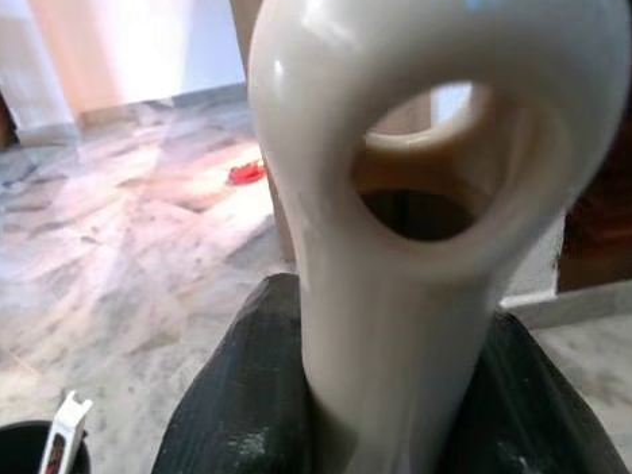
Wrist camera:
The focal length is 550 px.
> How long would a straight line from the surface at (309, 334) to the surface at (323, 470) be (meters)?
0.024 meters
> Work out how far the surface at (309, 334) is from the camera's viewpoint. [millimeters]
61 millimeters
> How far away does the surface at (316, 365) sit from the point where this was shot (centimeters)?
6.2 centimeters
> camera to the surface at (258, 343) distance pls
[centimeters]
6.9 centimeters
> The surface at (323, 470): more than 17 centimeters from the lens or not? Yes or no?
no
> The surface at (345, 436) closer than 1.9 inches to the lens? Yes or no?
no
